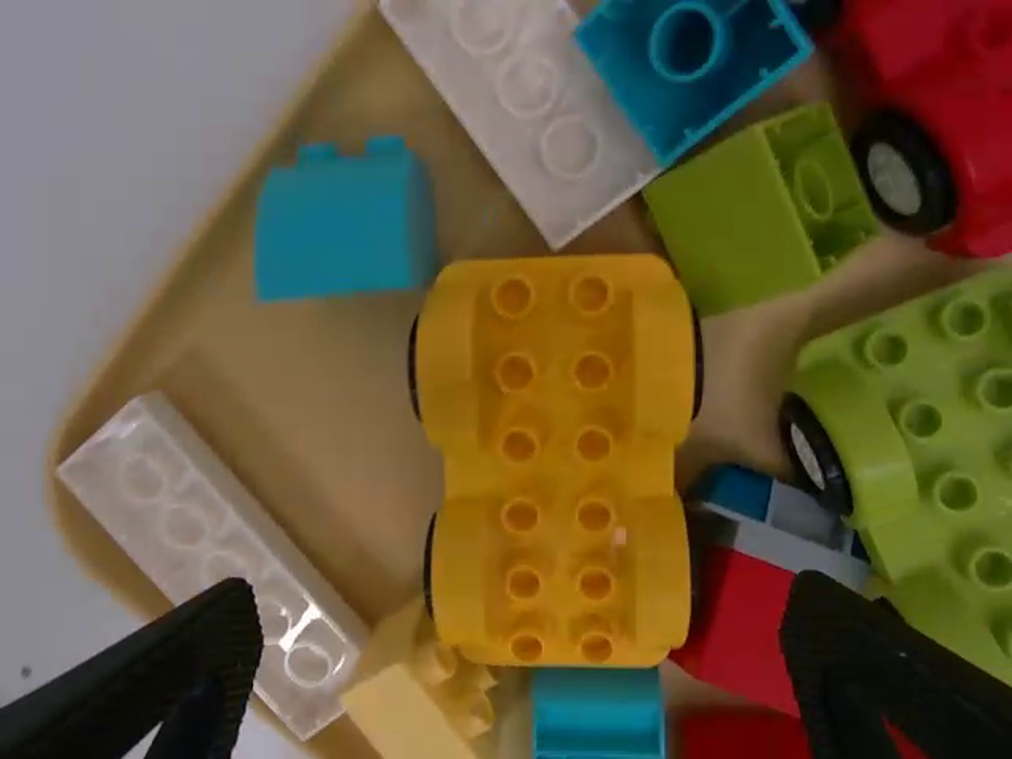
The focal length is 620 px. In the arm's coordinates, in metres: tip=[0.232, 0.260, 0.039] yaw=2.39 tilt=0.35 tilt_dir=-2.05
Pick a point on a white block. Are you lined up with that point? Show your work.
White block: pixel (223, 554)
Where the gripper would land: (539, 525)
Gap right in the image ≈ -0.085 m
Gap up in the image ≈ -0.018 m
Image right, in the arm's axes = (cos(yaw), sin(yaw)) = (cos(2.39), sin(2.39)) = (-0.731, 0.683)
Image up, in the arm's axes = (-sin(yaw), cos(yaw)) = (-0.683, -0.731)
Move = gap right × image right + gap up × image up = -0.085 × (-0.731, 0.683) + (-0.018) × (-0.683, -0.731) = (0.074, -0.045) m
New position = tip + move = (0.232, 0.260) + (0.074, -0.045) = (0.306, 0.215) m
Distance to move = √(0.074² + (-0.045)²) = 0.087 m
Lined up (within 0.02 m)? 0.087 ≥ 0.02, so no
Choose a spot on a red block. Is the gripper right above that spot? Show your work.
Red block: pixel (743, 625)
Where the gripper would land: (539, 525)
Gap right in the image ≈ 0.046 m
Gap up in the image ≈ -0.026 m
Image right, in the arm's axes = (cos(yaw), sin(yaw)) = (cos(2.39), sin(2.39)) = (-0.731, 0.683)
Image up, in the arm's axes = (-sin(yaw), cos(yaw)) = (-0.683, -0.731)
Move = gap right × image right + gap up × image up = 0.046 × (-0.731, 0.683) + (-0.026) × (-0.683, -0.731) = (-0.016, 0.050) m
New position = tip + move = (0.232, 0.260) + (-0.016, 0.050) = (0.216, 0.310) m
Distance to move = √((-0.016)² + 0.050²) = 0.052 m
Lined up (within 0.02 m)? 0.052 ≥ 0.02, so no
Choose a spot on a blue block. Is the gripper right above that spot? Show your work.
Blue block: pixel (345, 226)
Where the gripper would land: (539, 525)
Gap right in the image ≈ -0.041 m
Gap up in the image ≈ 0.064 m
Image right, in the arm's axes = (cos(yaw), sin(yaw)) = (cos(2.39), sin(2.39)) = (-0.731, 0.683)
Image up, in the arm's axes = (-sin(yaw), cos(yaw)) = (-0.683, -0.731)
Move = gap right × image right + gap up × image up = -0.041 × (-0.731, 0.683) + 0.064 × (-0.683, -0.731) = (-0.014, -0.075) m
New position = tip + move = (0.232, 0.260) + (-0.014, -0.075) = (0.218, 0.185) m
Distance to move = √((-0.014)² + (-0.075)²) = 0.076 m
Lined up (within 0.02 m)? 0.076 ≥ 0.02, so no
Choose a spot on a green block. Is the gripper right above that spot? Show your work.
Green block: pixel (759, 214)
Where the gripper would land: (539, 525)
Gap right in the image ≈ 0.044 m
Gap up in the image ≈ 0.064 m
Image right, in the arm's axes = (cos(yaw), sin(yaw)) = (cos(2.39), sin(2.39)) = (-0.731, 0.683)
Image up, in the arm's axes = (-sin(yaw), cos(yaw)) = (-0.683, -0.731)
Move = gap right × image right + gap up × image up = 0.044 × (-0.731, 0.683) + 0.064 × (-0.683, -0.731) = (-0.076, -0.017) m
New position = tip + move = (0.232, 0.260) + (-0.076, -0.017) = (0.156, 0.243) m
Distance to move = √((-0.076)² + (-0.017)²) = 0.078 m
Lined up (within 0.02 m)? 0.078 ≥ 0.02, so no
